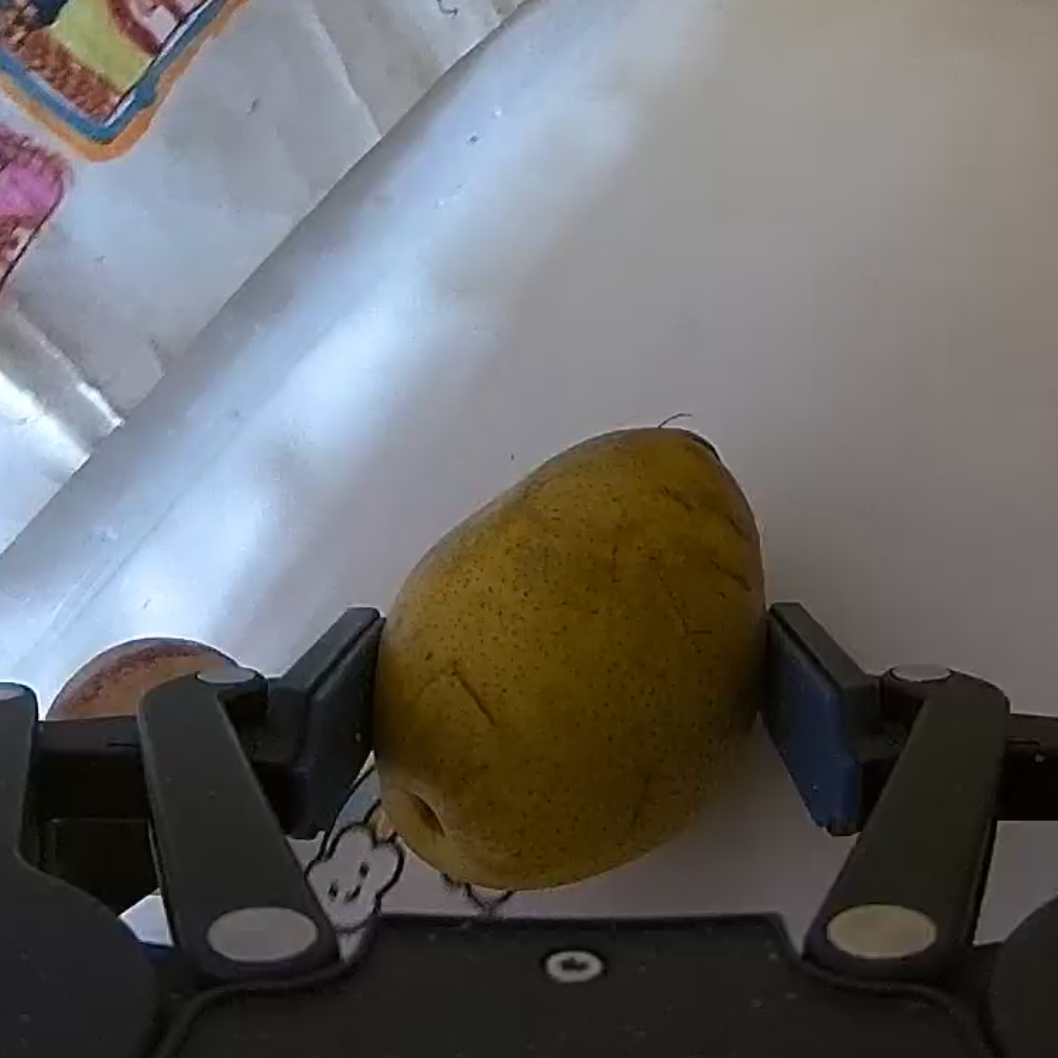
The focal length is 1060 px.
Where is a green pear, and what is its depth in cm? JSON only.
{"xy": [565, 681], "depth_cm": 11.1}
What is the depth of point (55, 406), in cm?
23.4
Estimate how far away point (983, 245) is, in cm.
19.0
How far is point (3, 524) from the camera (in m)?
0.237
